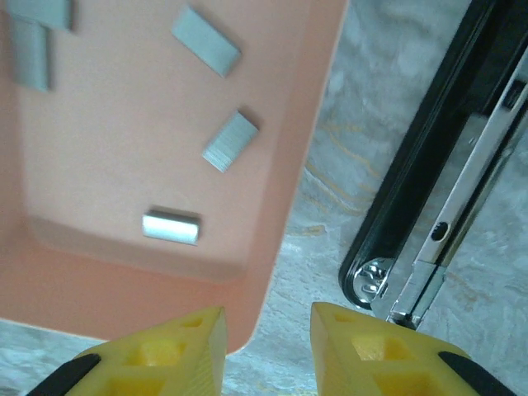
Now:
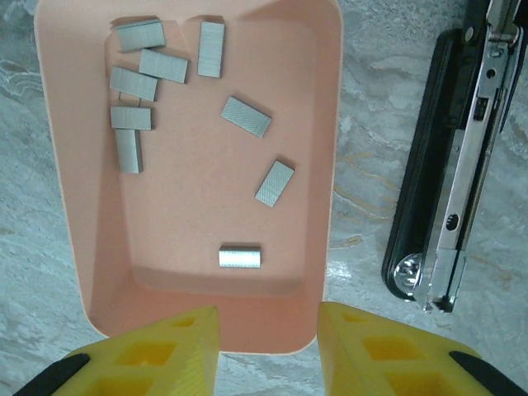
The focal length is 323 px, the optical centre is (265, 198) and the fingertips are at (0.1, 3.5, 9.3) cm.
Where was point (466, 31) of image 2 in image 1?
out of view
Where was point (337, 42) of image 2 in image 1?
out of view
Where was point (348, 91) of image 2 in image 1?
[349, 38]
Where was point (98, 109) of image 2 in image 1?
out of view
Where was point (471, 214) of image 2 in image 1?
[463, 226]
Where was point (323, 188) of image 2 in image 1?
[292, 160]
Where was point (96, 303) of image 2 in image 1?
out of view
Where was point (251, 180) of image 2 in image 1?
[201, 132]
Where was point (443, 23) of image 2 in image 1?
out of view
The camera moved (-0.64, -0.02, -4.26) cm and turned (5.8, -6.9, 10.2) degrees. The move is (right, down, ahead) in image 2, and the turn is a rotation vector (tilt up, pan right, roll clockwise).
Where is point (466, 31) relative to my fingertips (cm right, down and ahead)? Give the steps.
Match in image 1: out of view, so can't triangulate
Estimated depth ≈ 14.3 cm
Right of the camera = (x - centre x) * depth / focal length = (466 - 265) * 14.3 / 323 = 8.9 cm
Down from the camera = (y - centre y) * depth / focal length = (31 - 198) * 14.3 / 323 = -7.4 cm
Offset = (right, down, depth) - fingertips = (8.9, -7.4, 14.3) - (0.1, 3.5, 9.3) = (8.8, -10.9, 5.0) cm
Between the fingers? no
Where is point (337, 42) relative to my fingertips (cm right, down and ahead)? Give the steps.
Match in image 1: out of view, so can't triangulate
Estimated depth ≈ 14.1 cm
Right of the camera = (x - centre x) * depth / focal length = (337 - 265) * 14.1 / 323 = 3.1 cm
Down from the camera = (y - centre y) * depth / focal length = (42 - 198) * 14.1 / 323 = -6.8 cm
Offset = (right, down, depth) - fingertips = (3.1, -6.8, 14.1) - (0.1, 3.5, 9.3) = (3.0, -10.3, 4.8) cm
Between the fingers? no
